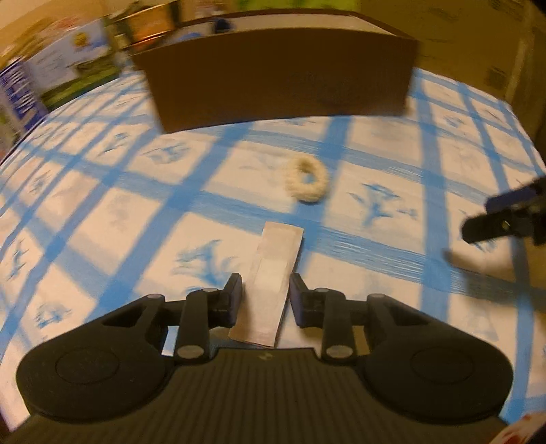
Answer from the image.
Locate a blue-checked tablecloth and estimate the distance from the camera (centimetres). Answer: [102, 212], 23.2 cm
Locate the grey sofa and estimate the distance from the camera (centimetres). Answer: This image doesn't seem to have a grey sofa in it.
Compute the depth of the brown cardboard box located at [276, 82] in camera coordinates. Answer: Approximately 26.6 cm.
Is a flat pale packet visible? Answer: Yep
